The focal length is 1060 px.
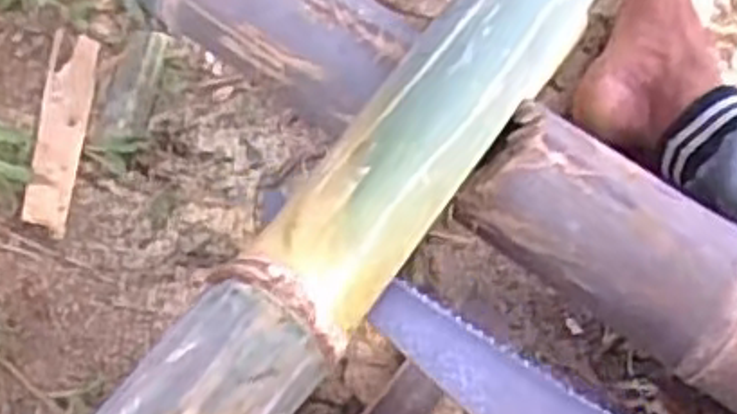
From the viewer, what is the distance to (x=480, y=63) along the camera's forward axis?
64.6cm

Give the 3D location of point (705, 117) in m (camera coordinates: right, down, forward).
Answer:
(0.261, -0.069, 0.829)

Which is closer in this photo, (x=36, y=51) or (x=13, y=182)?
(x=13, y=182)

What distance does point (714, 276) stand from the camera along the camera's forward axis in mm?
652

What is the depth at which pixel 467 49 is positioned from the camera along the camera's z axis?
25.51 inches

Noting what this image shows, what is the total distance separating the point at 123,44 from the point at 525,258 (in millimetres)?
398

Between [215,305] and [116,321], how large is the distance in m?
0.213

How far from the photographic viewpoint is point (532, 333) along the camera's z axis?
767mm

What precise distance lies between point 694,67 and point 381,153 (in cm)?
35.3

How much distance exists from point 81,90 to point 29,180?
0.105 meters

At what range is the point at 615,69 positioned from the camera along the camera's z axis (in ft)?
2.834

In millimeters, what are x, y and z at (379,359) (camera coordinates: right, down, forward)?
(7, 103, 725)

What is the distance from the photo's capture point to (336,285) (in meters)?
0.563

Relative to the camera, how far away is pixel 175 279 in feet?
2.479

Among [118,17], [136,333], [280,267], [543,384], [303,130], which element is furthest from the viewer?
[118,17]

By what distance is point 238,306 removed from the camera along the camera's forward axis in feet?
1.787

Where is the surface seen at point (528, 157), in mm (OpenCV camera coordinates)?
(102, -32, 677)

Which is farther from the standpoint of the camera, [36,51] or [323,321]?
[36,51]

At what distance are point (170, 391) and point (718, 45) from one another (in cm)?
65.3

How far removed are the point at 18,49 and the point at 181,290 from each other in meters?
0.279

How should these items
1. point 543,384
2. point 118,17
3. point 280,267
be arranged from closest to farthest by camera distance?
point 280,267, point 543,384, point 118,17

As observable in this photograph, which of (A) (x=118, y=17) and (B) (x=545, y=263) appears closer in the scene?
(B) (x=545, y=263)

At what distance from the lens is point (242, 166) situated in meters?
0.820
